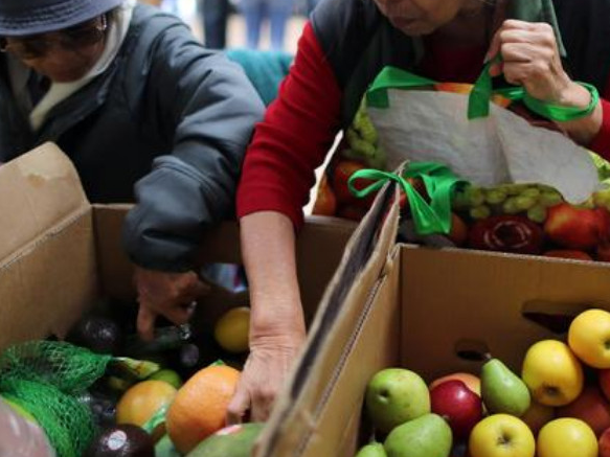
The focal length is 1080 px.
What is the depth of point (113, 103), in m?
1.616
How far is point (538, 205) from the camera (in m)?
1.360
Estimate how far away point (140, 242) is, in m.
1.366
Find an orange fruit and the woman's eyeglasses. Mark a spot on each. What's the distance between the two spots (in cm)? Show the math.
Orange fruit: at (200, 407), depth ~ 119.6 cm
Woman's eyeglasses: at (58, 40), depth ~ 153.8 cm
Difference in the image plane ~ 49.5 cm
Depth difference = 153.8 - 119.6 = 34.2 cm
Distance = sqrt(difference in the image plane**2 + depth difference**2) = sqrt(49.5**2 + 34.2**2) = 60.2 cm
